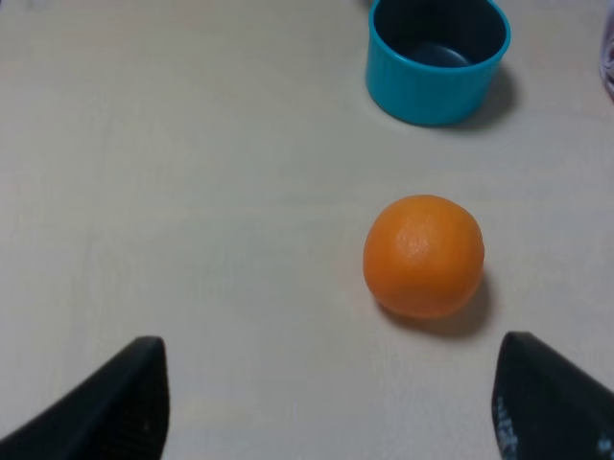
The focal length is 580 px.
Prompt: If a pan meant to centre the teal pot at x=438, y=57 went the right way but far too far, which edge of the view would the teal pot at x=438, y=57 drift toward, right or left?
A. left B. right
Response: A.

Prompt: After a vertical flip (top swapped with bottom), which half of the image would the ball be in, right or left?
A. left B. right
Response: B.

